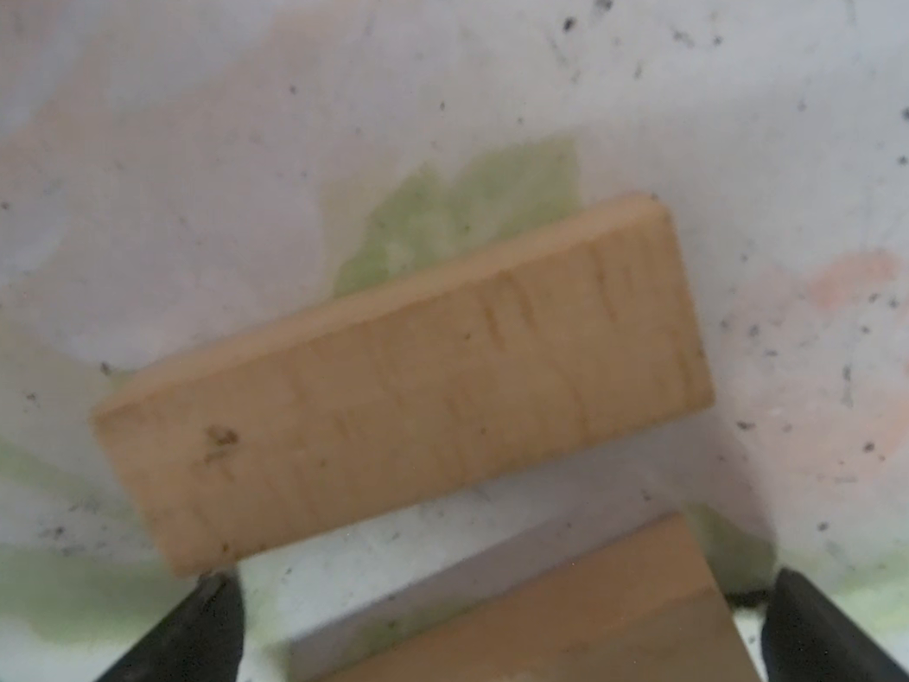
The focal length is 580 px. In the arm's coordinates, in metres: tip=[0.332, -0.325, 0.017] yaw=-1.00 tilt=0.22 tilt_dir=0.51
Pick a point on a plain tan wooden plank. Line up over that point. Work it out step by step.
Plain tan wooden plank: at (524, 351)
Spot straight below the gripper: (501, 616)
Error right in the picture ≈ 0.003 m
Error up in the picture ≈ 0.047 m
Picture right, in the arm's axes = (cos(yaw), sin(yaw)) = (cos(-1.00), sin(-1.00)) = (0.540, -0.841)
Picture up, in the arm's axes = (-sin(yaw), cos(yaw)) = (0.841, 0.540)
Move = error right × picture right + error up × picture up = 0.003 × (0.540, -0.841) + 0.047 × (0.841, 0.540) = (0.041, 0.023) m
Goal = tip + move = (0.332, -0.325) + (0.041, 0.023) = (0.373, -0.302) m
Length of the move = √(0.041² + 0.023²) = 0.047 m
Lined up before moving (within 0.02 m)? 0.047 ≥ 0.02, so no
